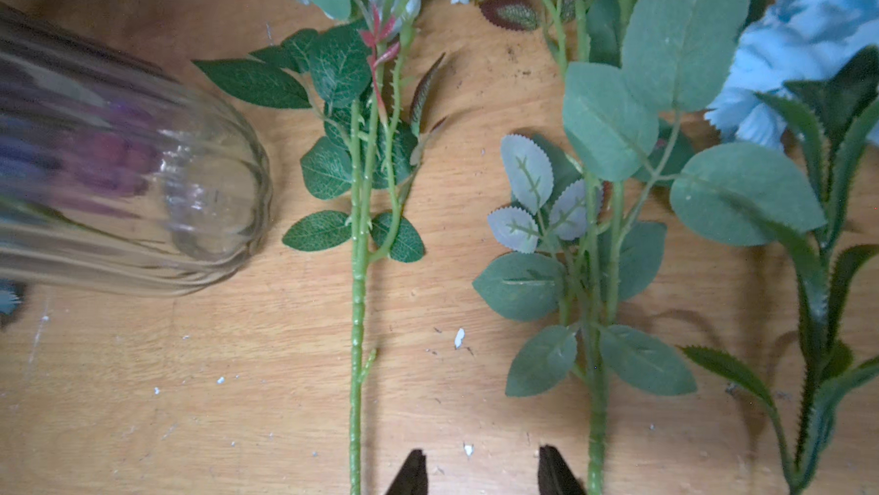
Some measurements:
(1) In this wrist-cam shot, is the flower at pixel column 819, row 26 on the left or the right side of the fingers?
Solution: right
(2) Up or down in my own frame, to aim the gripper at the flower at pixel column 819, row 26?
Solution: up
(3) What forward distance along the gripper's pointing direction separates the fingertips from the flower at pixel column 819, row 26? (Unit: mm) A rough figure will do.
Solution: ~51 millimeters
